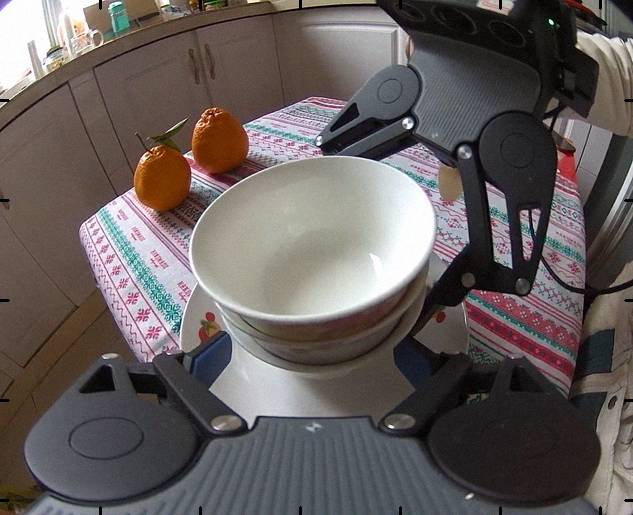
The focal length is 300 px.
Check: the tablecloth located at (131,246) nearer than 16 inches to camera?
Yep.
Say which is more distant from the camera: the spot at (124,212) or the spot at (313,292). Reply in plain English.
That's the spot at (124,212).
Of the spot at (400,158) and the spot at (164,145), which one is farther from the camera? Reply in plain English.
Looks like the spot at (400,158).
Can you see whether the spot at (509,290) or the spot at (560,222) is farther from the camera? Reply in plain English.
The spot at (560,222) is more distant.
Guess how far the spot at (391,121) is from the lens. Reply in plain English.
Approximately 6.1 inches.
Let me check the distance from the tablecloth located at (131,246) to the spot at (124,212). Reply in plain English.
Best guess: 3.7 inches.
